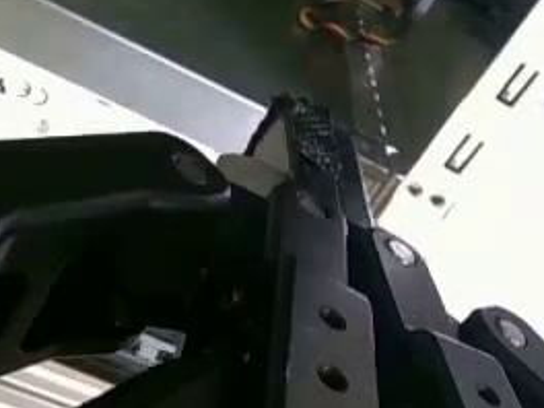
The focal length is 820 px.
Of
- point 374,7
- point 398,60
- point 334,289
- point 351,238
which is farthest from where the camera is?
point 374,7

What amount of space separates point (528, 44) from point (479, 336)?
0.338ft

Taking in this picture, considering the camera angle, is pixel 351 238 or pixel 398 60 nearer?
pixel 351 238

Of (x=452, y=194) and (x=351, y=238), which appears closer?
(x=351, y=238)

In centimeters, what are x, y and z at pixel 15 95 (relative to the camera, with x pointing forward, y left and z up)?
(21.8, 6.9, 2.9)

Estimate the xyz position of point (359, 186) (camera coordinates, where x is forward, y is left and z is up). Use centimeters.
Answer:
(13.9, -1.5, 0.3)

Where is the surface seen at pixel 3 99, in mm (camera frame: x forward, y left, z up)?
(219, 72, 28)

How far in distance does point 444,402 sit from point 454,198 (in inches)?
5.17

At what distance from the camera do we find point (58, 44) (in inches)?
8.26

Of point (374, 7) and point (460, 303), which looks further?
point (460, 303)

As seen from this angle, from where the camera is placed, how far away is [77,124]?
223 millimetres

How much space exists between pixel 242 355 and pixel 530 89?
0.432ft

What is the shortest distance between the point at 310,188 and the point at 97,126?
11.0cm

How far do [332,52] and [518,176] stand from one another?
170 millimetres

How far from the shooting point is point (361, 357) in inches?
3.46

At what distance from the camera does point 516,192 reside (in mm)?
413

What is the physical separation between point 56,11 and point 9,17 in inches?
0.49

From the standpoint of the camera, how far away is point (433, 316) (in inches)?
4.35

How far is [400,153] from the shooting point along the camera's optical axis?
22.6 centimetres

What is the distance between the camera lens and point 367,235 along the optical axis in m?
0.125

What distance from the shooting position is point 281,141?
0.478ft

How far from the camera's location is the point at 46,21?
20.6cm

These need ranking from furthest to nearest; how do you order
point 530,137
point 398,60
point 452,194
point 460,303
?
1. point 460,303
2. point 530,137
3. point 398,60
4. point 452,194
